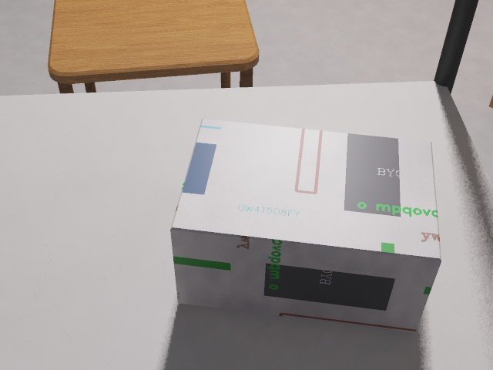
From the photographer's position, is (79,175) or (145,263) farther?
(79,175)

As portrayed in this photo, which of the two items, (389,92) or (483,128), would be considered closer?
(389,92)

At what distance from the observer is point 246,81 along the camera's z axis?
1419 millimetres

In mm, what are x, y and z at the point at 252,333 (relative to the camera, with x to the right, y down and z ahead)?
(3, 73, 328)

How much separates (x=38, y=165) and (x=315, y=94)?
0.626ft

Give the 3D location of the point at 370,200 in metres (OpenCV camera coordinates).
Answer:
(0.058, 0.007, 0.310)

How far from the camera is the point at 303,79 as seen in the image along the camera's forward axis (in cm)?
209.2

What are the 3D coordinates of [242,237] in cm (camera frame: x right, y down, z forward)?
(-0.2, 2.3, 29.4)

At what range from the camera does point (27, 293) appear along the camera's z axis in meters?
0.343

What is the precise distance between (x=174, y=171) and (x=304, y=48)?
6.147 feet

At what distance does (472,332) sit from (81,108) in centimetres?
28.2

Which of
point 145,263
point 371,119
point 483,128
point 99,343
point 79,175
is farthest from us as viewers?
point 483,128

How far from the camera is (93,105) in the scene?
44.9 cm

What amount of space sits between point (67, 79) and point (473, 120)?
1.206m

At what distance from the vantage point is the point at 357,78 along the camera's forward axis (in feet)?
6.886

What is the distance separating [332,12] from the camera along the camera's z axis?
7.761ft

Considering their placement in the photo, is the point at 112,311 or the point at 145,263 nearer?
the point at 112,311

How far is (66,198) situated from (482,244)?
23.9 centimetres

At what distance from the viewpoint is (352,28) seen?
7.540 ft

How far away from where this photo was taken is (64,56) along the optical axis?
137.4cm

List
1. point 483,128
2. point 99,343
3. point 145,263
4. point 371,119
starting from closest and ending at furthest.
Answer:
point 99,343 → point 145,263 → point 371,119 → point 483,128

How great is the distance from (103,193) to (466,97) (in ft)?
6.017

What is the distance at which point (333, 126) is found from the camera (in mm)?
438
